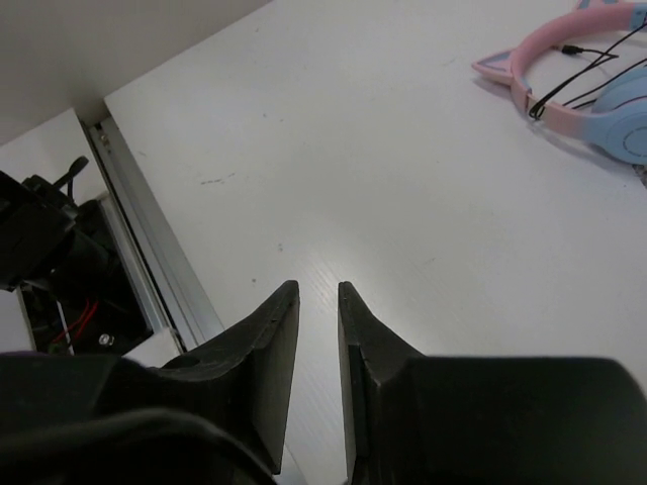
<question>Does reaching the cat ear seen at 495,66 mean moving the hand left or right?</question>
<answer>right</answer>
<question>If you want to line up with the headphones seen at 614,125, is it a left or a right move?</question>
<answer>right</answer>
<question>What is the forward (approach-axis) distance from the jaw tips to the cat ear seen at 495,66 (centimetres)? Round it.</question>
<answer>33 centimetres</answer>
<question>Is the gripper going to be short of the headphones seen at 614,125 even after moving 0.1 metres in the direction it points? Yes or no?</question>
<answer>yes</answer>
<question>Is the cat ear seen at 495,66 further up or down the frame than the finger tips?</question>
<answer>up</answer>
